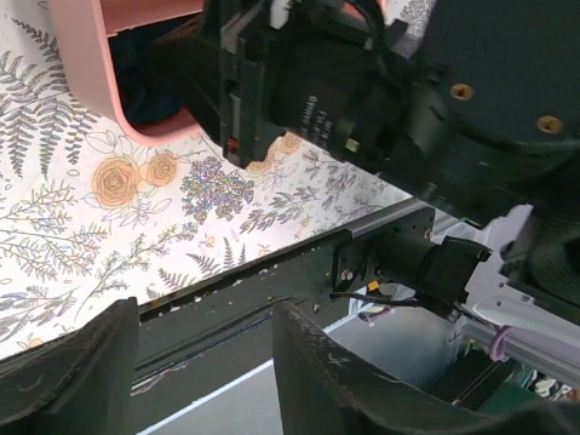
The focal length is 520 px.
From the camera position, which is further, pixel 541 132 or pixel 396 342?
pixel 396 342

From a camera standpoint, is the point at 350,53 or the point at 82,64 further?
the point at 82,64

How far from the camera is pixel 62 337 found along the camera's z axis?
385 mm

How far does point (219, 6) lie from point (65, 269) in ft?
0.797

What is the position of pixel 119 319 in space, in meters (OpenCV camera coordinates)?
(-0.040, 0.024, 0.116)

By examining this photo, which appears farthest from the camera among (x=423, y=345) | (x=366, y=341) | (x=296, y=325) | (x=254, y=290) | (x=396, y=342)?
(x=423, y=345)

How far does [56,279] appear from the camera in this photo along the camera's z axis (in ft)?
1.203

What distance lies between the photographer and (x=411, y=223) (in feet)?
2.317

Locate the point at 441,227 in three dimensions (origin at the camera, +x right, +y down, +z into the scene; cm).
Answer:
(21.2, 1.6, 78.6)

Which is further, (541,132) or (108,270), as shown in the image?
(108,270)

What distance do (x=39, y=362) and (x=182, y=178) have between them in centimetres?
34.5

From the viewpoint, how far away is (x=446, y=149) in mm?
164

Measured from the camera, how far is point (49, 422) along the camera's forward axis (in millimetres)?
65

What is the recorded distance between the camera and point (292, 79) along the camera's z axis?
22.9 cm

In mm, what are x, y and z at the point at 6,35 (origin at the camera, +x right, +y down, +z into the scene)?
(-171, -110, 296)

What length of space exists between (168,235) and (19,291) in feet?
0.426

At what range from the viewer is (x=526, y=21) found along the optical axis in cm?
14.1

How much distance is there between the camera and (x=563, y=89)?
14.0 centimetres

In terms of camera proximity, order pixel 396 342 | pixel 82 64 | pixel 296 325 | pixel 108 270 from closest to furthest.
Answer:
1. pixel 296 325
2. pixel 82 64
3. pixel 108 270
4. pixel 396 342

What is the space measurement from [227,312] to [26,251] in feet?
0.730

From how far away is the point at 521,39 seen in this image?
0.140 m

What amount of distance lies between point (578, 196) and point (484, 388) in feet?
2.889

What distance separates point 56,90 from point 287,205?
0.264 m
